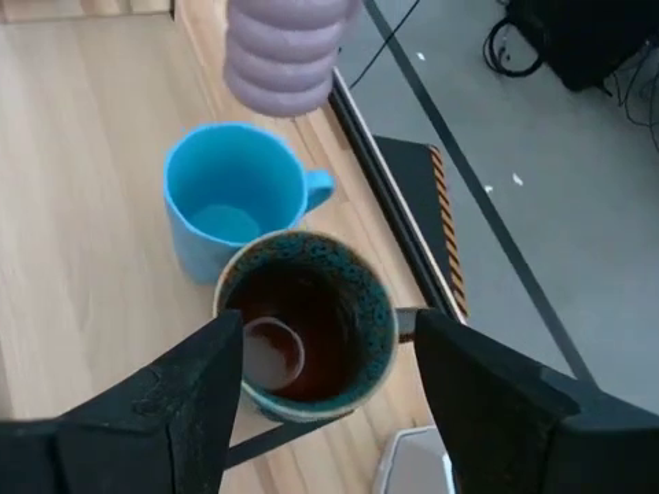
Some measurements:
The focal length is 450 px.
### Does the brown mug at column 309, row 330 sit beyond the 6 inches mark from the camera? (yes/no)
yes

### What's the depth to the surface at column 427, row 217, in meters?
1.703

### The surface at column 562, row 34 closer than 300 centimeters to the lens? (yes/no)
yes

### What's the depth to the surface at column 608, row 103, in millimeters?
2419

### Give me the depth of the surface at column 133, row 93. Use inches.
14.9

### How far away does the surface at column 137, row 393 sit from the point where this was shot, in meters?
0.063

